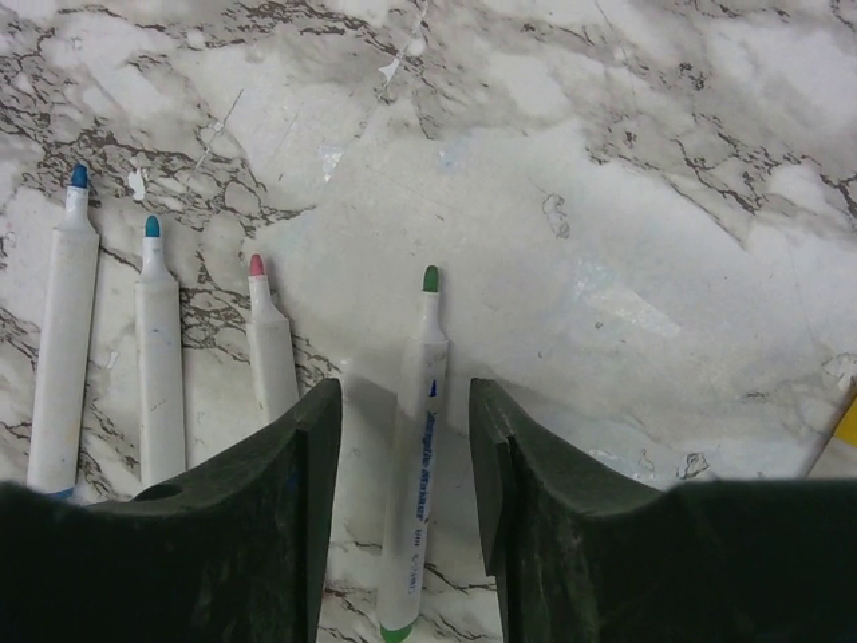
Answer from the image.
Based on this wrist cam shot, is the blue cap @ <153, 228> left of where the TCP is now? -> yep
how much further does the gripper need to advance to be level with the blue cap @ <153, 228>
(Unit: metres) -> 0.042
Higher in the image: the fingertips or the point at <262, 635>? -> the fingertips
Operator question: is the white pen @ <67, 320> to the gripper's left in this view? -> yep
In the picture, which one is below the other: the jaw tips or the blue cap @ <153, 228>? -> the jaw tips
